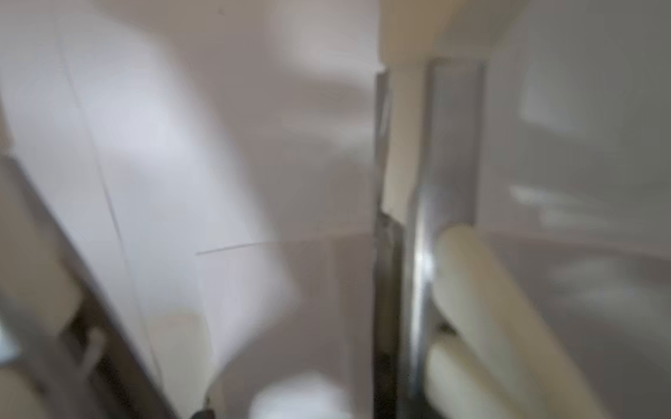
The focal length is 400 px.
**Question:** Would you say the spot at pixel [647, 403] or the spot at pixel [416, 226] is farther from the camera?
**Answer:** The spot at pixel [647, 403].

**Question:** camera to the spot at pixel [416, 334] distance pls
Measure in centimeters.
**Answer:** 7.3 centimetres.

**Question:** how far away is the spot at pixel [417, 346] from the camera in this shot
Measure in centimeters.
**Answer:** 7.3 centimetres.

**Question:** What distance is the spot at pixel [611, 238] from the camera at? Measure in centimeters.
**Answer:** 12.8 centimetres.

